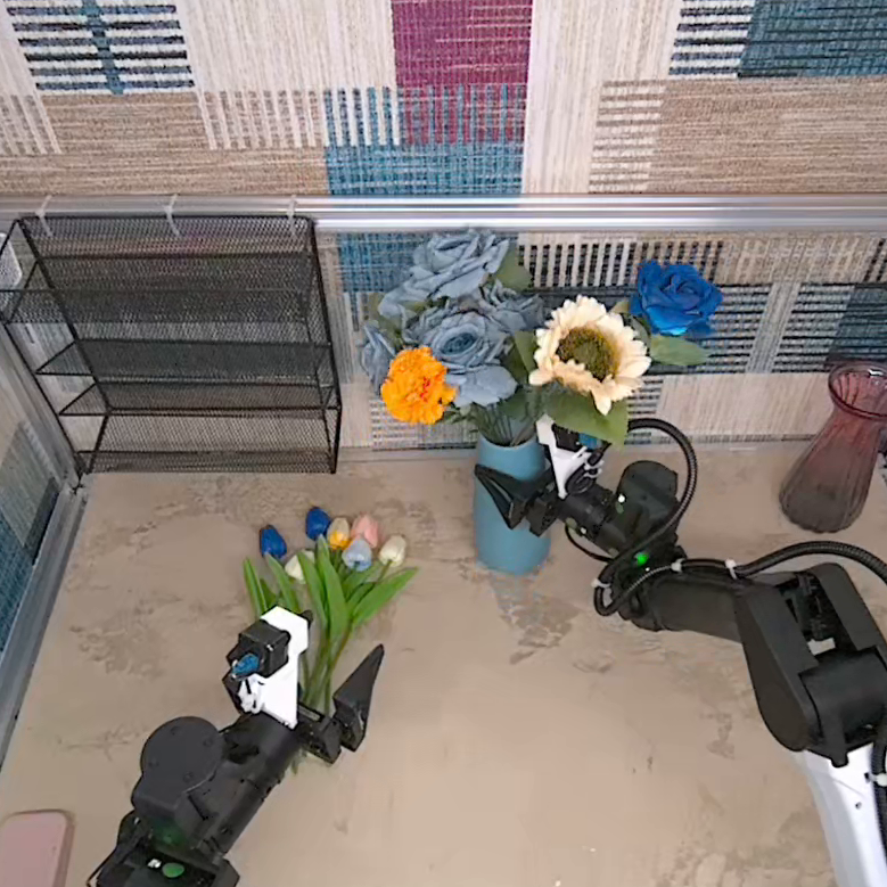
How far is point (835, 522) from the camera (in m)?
1.129
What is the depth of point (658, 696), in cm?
100.4
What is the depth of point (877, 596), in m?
1.087
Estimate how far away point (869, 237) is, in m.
1.044
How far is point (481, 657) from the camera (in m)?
1.037
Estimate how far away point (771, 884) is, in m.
0.858
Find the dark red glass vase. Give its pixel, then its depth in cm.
(829, 487), 108.1 cm
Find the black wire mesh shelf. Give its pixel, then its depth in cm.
(162, 342), 112.2 cm
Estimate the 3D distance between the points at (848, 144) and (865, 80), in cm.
7.0
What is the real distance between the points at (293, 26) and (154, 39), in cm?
13.6
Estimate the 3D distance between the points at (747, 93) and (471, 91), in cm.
28.7
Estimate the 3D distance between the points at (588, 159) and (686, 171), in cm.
11.3
